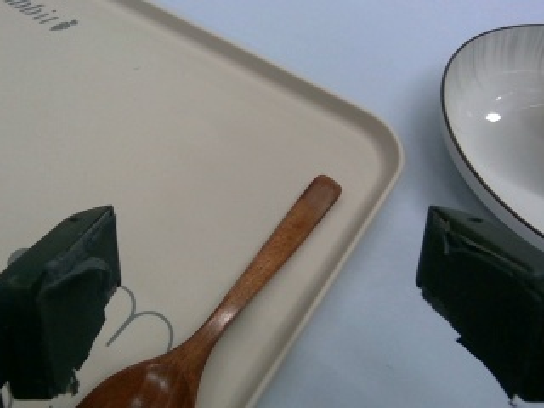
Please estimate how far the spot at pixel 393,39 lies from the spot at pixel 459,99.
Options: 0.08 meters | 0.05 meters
0.08 meters
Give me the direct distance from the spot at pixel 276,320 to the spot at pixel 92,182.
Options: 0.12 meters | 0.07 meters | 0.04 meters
0.12 meters
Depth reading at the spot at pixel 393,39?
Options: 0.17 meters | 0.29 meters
0.29 meters
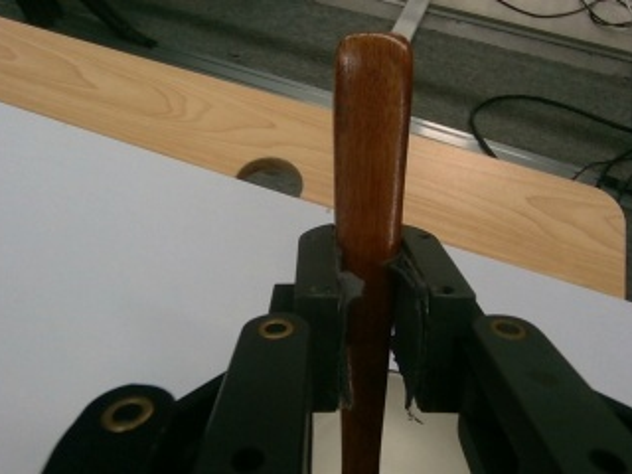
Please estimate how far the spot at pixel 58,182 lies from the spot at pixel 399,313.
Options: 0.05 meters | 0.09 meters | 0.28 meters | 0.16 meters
0.28 meters
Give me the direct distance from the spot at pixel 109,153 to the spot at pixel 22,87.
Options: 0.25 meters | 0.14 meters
0.14 meters
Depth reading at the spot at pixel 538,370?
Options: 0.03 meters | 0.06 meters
0.06 meters
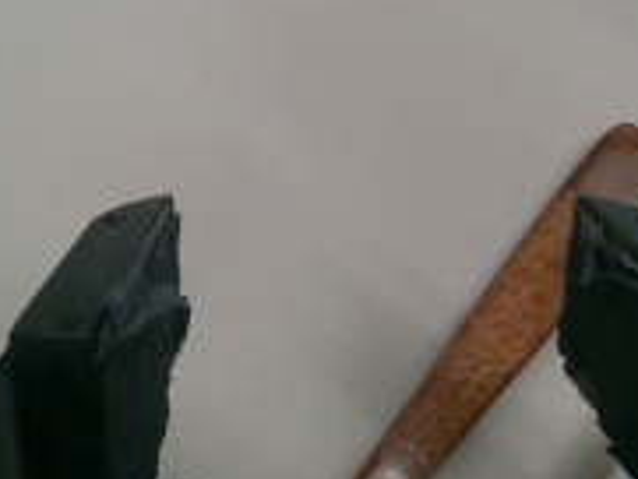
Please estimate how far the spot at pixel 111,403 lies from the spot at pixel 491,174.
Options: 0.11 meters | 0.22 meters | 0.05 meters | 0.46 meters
0.11 meters
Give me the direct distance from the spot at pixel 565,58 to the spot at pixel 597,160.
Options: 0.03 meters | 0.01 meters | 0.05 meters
0.03 meters
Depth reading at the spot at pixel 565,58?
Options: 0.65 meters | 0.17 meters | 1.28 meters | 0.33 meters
0.17 meters
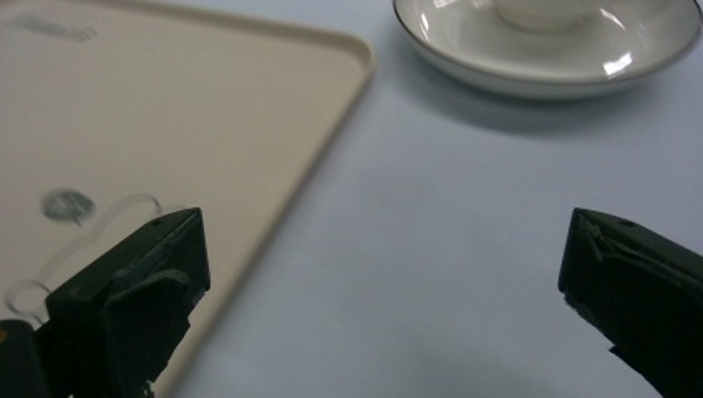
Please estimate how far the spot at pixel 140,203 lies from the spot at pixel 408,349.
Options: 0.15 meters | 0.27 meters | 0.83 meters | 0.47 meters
0.15 meters
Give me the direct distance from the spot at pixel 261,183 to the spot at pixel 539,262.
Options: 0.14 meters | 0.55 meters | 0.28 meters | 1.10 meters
0.14 meters
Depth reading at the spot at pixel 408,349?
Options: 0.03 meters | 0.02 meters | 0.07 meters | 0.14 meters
0.14 meters
